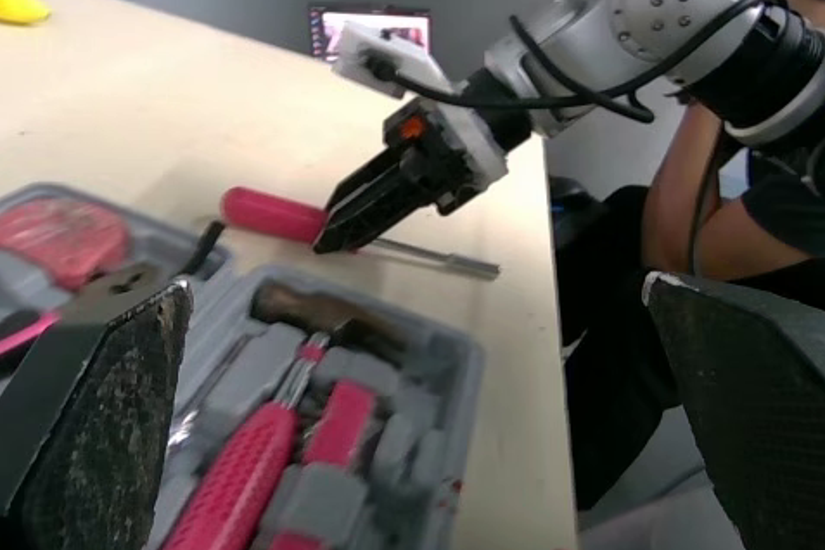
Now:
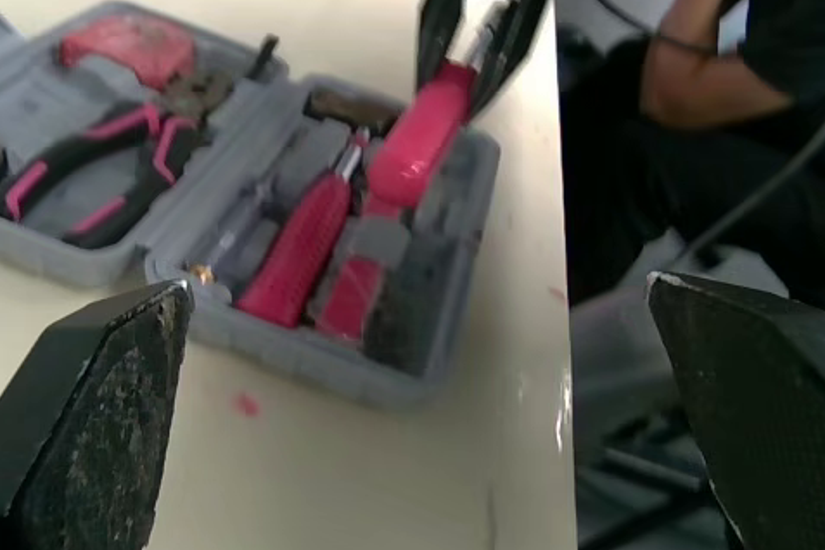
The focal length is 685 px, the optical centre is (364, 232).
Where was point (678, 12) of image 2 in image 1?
[676, 162]
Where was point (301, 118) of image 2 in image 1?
[244, 323]
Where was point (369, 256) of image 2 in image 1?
[307, 531]
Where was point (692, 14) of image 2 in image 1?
[690, 164]
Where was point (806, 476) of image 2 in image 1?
on the gripper
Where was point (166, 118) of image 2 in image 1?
hidden
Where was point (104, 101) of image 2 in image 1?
[1, 310]
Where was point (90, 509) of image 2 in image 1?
on the gripper
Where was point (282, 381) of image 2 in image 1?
out of view
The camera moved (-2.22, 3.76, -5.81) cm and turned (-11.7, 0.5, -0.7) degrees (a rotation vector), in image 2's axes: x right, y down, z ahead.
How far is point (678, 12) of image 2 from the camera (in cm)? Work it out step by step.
Match in image 1: (676, 162)
Lens distortion: small
Without the rotation = (676, 162) rotated by (11.7, -0.5, 0.7) degrees = (684, 20)
Disparity in y = 20 − 12 = 8 px, too small to triangulate
Estimated depth ≈ 97.2 cm
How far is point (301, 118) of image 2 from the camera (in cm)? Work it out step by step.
Match in image 1: (244, 323)
Lens distortion: small
Without the rotation = (244, 323) rotated by (11.7, -0.5, 0.7) degrees = (238, 181)
Disparity in x = 238 − 301 = -63 px
Pixels from centre = 238 − 364 = -126 px
Depth = (focal length × move right − pixels from centre × move ahead) ÷ disparity = (685 × (-2.22) − (-126) × (-5.81)) ÷ (-63) = (-1520.7 − 732.06) ÷ (-63) = -2252.76 ÷ (-63) = 35.8 cm
